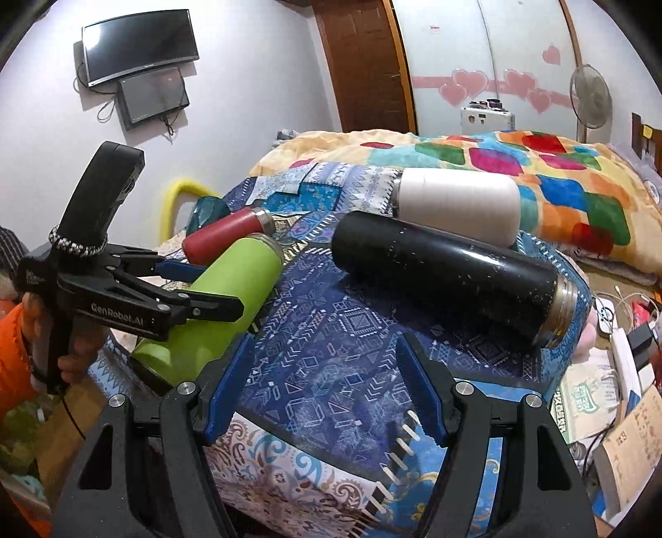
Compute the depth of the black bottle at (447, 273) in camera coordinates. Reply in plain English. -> Its depth is about 0.160 m.
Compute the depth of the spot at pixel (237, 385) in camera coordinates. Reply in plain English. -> Its depth is about 0.091 m.
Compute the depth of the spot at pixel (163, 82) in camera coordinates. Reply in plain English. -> Its depth is about 0.869 m.
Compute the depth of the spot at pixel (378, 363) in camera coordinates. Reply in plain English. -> Its depth is about 0.174 m.
